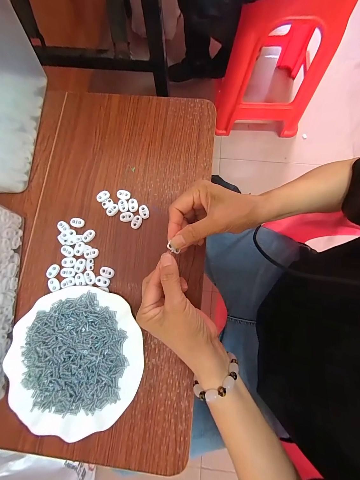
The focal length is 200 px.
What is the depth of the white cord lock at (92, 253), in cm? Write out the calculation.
Endpoints: (83, 252), (98, 252)
Real size ≈ 2.5 cm
Apparent size = 98 − 83 = 15 px
Distance from the camera = focal length × real size ÷ apparent size = 200 × 2.5 ÷ 15 = 33.3 cm
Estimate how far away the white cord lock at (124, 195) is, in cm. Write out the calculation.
Endpoints: (116, 194), (130, 194)
Real size ≈ 2.4 cm
Apparent size = 130 − 116 = 14 px
Distance from the camera = focal length × real size ÷ apparent size = 200 × 2.4 ÷ 14 = 34.3 cm
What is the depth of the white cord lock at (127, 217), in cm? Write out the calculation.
Endpoints: (119, 216), (134, 216)
Real size ≈ 2.4 cm
Apparent size = 134 − 119 = 15 px
Distance from the camera = focal length × real size ÷ apparent size = 200 × 2.4 ÷ 15 = 32.0 cm
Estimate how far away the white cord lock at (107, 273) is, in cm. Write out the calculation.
Endpoints: (99, 272), (114, 272)
Real size ≈ 2.4 cm
Apparent size = 114 − 99 = 15 px
Distance from the camera = focal length × real size ÷ apparent size = 200 × 2.4 ÷ 15 = 32.0 cm
